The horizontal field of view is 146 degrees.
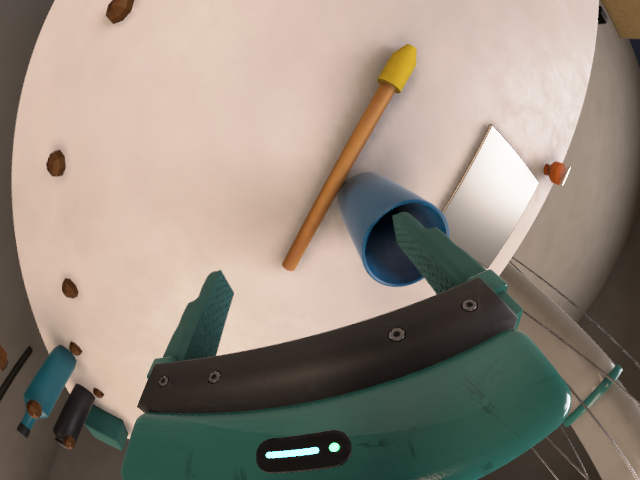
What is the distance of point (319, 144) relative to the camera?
0.774 ft

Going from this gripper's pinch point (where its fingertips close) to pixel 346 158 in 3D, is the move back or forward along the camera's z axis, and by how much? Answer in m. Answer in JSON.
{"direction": "forward", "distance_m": 0.074}

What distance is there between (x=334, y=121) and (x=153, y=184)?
0.207m

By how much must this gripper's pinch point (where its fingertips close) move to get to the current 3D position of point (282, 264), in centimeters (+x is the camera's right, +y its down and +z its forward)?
(-3.5, 1.7, 12.5)

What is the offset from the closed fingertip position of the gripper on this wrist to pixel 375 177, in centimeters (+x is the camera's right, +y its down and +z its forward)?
(5.8, -6.8, 6.9)

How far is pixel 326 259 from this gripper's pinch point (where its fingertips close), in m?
0.141

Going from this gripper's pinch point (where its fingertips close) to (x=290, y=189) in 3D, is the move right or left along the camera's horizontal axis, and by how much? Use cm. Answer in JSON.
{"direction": "left", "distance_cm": 2.3}

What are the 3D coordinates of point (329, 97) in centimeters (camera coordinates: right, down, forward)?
(0.9, -13.8, 21.6)

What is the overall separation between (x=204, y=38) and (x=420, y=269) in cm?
27.9

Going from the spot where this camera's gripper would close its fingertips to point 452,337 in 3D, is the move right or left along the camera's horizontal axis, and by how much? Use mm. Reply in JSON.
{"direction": "right", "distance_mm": 38}

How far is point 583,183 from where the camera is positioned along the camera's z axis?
1123 millimetres

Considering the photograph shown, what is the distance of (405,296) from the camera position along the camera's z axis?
1.080ft

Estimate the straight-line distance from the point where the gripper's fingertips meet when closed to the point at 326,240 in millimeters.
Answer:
130

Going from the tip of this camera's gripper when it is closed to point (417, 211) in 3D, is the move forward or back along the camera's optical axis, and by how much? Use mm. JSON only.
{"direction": "forward", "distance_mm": 57}

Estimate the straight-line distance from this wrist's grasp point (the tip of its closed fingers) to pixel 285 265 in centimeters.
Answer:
12.6

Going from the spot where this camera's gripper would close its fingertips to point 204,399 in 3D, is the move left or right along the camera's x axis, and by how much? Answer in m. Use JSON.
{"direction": "left", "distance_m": 0.023}

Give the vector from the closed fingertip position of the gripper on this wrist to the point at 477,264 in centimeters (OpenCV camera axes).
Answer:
(6.8, -0.1, -6.9)

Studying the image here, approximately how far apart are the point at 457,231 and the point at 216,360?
0.304 meters

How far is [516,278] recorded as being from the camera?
0.678 metres

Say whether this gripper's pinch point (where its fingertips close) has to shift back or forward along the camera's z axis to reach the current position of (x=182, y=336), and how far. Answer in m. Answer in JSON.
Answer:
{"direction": "back", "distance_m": 0.055}
